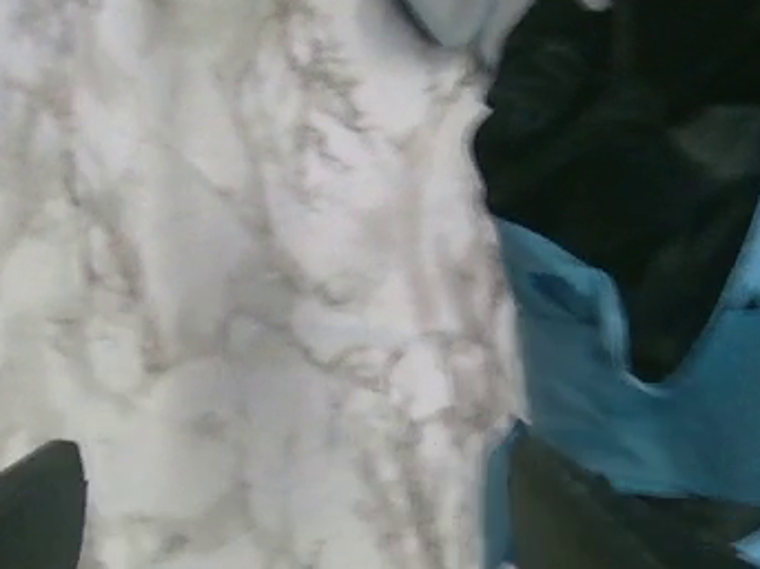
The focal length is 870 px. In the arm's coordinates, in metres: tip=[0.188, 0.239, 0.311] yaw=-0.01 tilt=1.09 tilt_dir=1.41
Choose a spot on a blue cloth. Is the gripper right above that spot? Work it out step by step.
Blue cloth: pixel (683, 406)
Going straight down, the gripper lands at: (154, 498)
Offset right in the image ~ 0.064 m
Offset up in the image ~ 0.009 m
Image right, in the arm's axes = (cos(yaw), sin(yaw)) = (cos(-0.01), sin(-0.01)) = (1.000, -0.010)
Image up, in the arm's axes = (-sin(yaw), cos(yaw)) = (0.010, 1.000)
Move = offset right * image right + offset up * image up = 0.064 * (1.000, -0.010) + 0.009 * (0.010, 1.000) = (0.064, 0.008) m
Target = tip + move = (0.188, 0.239) + (0.064, 0.008) = (0.252, 0.247) m
Length of the move = sqrt(0.064**2 + 0.008**2) = 0.064 m
Lined up (within 0.02 m)? 0.064 >= 0.02, so no
